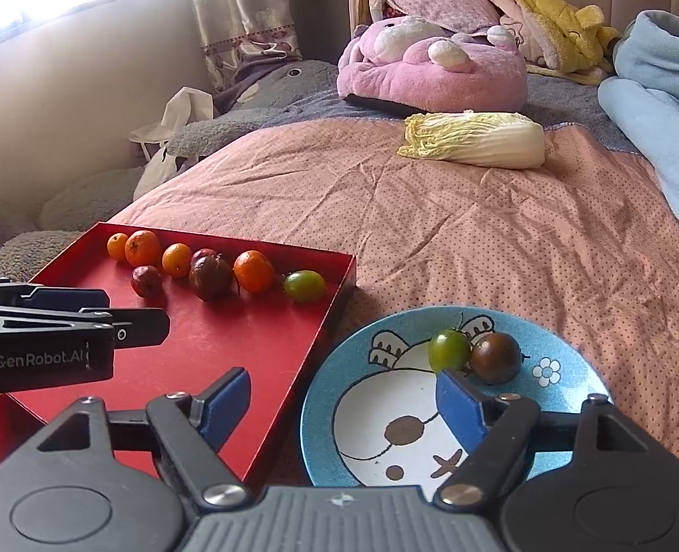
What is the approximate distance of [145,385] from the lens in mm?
283

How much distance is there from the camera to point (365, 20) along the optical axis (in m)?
1.208

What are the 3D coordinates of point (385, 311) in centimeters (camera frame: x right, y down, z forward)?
(3.8, 2.9, 33.0)

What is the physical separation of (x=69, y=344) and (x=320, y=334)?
7.22 inches

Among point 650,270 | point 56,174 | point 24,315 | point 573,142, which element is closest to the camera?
point 24,315

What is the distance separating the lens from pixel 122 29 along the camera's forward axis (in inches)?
44.03

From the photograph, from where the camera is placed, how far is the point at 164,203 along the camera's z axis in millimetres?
520

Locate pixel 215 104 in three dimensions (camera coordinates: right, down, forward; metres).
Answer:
(-0.480, -0.664, 1.396)

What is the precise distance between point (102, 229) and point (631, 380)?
566 mm

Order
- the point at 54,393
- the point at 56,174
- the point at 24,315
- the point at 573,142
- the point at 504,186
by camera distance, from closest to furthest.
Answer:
the point at 24,315
the point at 54,393
the point at 504,186
the point at 573,142
the point at 56,174

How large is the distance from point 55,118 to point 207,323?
1.209 metres

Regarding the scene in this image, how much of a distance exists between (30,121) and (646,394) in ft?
4.987

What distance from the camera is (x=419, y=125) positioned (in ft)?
1.796

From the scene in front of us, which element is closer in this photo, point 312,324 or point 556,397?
point 556,397

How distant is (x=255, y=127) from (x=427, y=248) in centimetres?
80.0

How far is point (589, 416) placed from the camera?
0.249 ft

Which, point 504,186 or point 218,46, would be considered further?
point 218,46

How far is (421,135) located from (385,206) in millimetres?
161

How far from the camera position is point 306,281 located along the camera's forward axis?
0.335m

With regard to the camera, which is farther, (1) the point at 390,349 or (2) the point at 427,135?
(2) the point at 427,135

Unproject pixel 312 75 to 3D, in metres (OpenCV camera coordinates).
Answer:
(-0.100, -0.738, 1.343)

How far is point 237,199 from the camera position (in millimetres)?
507

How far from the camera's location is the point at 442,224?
42.2 cm
